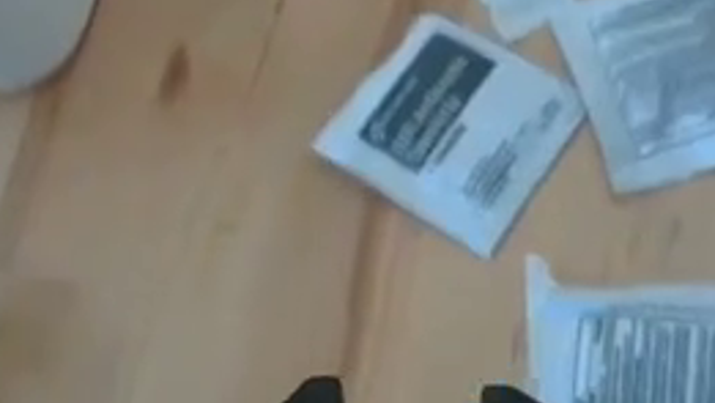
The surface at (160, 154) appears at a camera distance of 26 centimetres.
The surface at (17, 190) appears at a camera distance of 27 centimetres.
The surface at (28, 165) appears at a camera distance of 27 centimetres.
